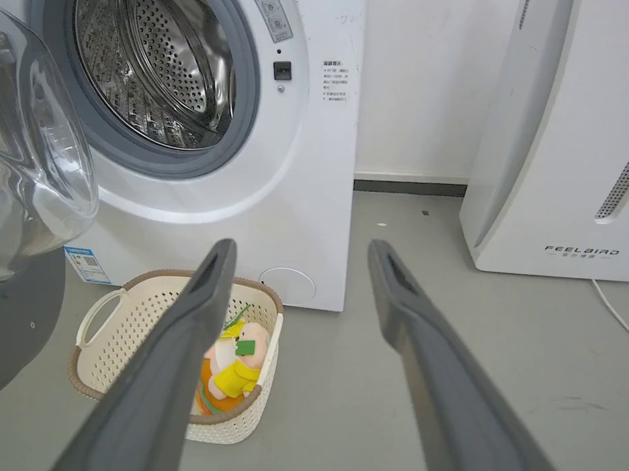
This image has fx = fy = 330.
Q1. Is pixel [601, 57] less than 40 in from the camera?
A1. yes

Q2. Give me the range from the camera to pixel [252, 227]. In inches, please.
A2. ~22.0 in

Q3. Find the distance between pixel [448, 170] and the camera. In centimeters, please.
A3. ~98.5 cm

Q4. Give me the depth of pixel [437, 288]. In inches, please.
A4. ~30.2 in

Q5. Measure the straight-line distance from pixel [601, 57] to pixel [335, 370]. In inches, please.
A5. ~25.2 in

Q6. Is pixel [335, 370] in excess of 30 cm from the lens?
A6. yes

